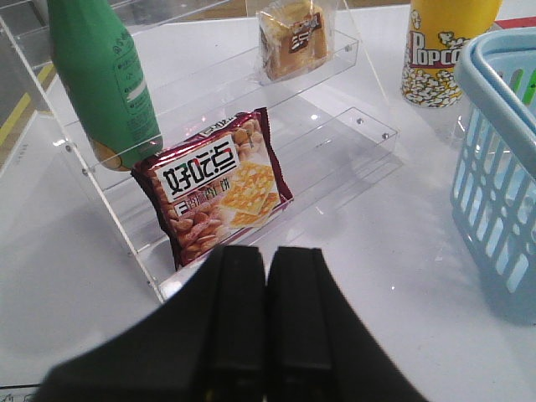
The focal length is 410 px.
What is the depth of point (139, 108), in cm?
36.4
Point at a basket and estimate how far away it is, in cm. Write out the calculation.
Position in the image: (494, 188)
Edges: (493, 32), (493, 306)
Size in pixels = 306 - 32 = 274 px
Physical size: about 25.1 cm
Distance from the camera = focal length * physical size / size in pixels = 410 * 25.1 / 274 = 37.6 cm
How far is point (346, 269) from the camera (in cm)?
42.3
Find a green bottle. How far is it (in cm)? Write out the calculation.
Position in the image: (95, 60)
Edges: (68, 93), (139, 62)
Size in pixels = sqrt((139 - 68)^2 + (93 - 62)^2) = 77 px
Physical size: about 6.3 cm
Distance from the camera = focal length * physical size / size in pixels = 410 * 6.3 / 77 = 33.5 cm
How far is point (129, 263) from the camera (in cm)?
44.3
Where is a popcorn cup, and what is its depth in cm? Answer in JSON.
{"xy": [441, 24], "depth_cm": 51.4}
